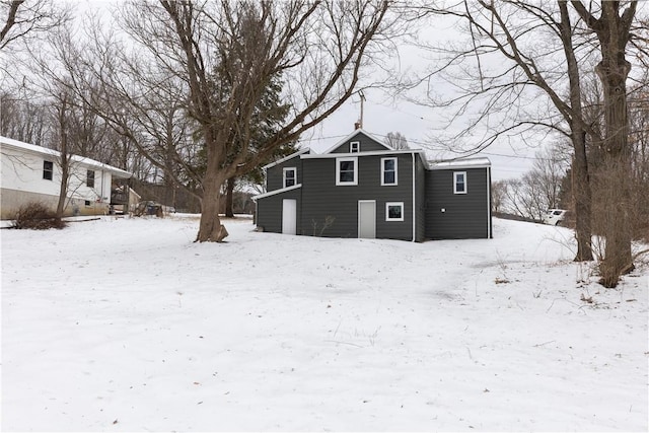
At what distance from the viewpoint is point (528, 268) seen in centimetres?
1066

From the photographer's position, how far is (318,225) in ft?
70.7

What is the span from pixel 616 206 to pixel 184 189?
1211cm

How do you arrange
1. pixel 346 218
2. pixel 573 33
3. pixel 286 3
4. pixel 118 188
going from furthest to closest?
pixel 118 188, pixel 346 218, pixel 286 3, pixel 573 33

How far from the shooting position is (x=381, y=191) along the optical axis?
20922mm

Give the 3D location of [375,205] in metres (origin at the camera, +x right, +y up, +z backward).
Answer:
(2.73, 0.60, -21.03)

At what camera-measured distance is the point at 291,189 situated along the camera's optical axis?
2233 centimetres

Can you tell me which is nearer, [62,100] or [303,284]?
[303,284]

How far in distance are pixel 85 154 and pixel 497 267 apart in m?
28.6

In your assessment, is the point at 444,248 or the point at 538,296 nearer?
the point at 538,296

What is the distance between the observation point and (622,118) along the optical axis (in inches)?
333

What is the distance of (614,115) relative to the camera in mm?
8586

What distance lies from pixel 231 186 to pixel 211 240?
55.6ft

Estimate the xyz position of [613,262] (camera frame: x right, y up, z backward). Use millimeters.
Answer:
(5458, -863, -7457)

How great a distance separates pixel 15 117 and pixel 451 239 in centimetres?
3714

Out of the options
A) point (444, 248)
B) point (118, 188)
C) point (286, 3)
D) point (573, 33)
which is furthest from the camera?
point (118, 188)

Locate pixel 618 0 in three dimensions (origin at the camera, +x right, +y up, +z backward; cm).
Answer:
(613, 451, -823)

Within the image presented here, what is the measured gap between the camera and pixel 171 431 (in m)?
2.90

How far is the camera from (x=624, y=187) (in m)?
7.30

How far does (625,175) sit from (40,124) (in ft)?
143

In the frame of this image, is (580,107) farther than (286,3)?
No

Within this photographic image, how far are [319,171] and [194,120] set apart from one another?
888cm

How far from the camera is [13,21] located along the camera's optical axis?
43.8 feet
